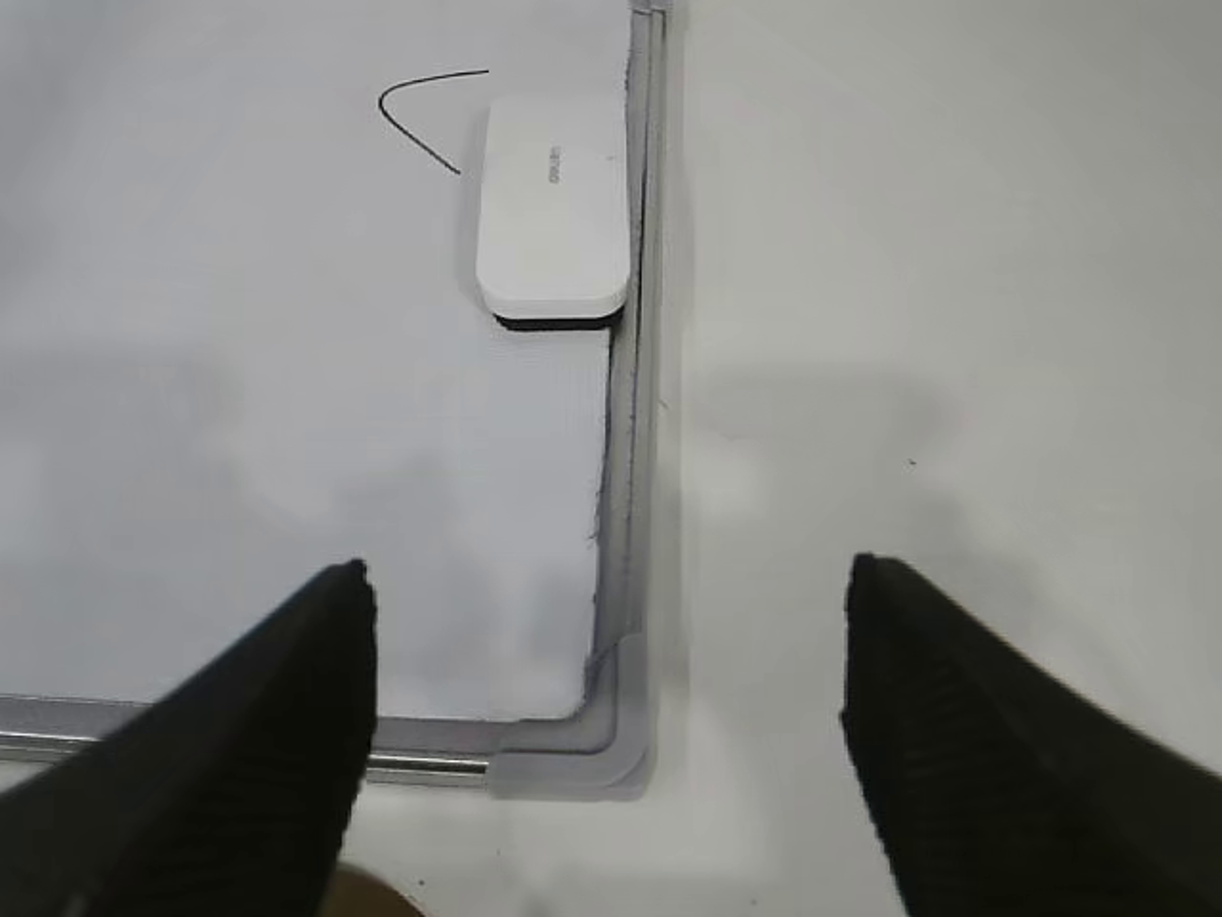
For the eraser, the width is 61 mm.
